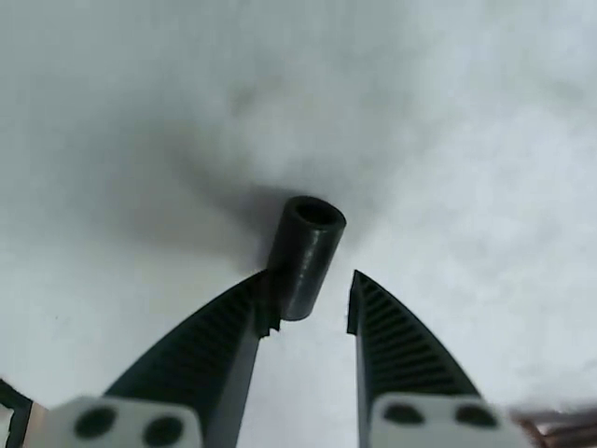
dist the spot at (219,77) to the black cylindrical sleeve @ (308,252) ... 5.1cm
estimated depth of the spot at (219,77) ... 10.1cm
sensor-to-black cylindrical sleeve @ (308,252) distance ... 11.7cm
